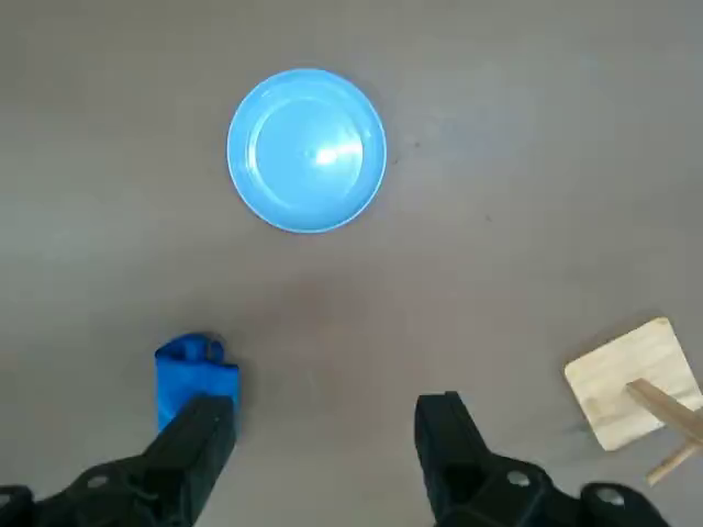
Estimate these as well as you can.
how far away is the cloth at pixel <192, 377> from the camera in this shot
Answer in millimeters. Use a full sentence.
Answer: The cloth at pixel <192, 377> appears at a camera distance of 565 mm.
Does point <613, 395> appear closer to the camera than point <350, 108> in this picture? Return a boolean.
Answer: false
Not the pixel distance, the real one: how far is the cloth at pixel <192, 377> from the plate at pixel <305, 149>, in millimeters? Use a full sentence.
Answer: A straight line from the cloth at pixel <192, 377> to the plate at pixel <305, 149> would be 335 mm long.
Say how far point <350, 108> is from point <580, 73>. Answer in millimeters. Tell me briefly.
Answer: distance from point <350, 108> to point <580, 73> is roughly 294 mm
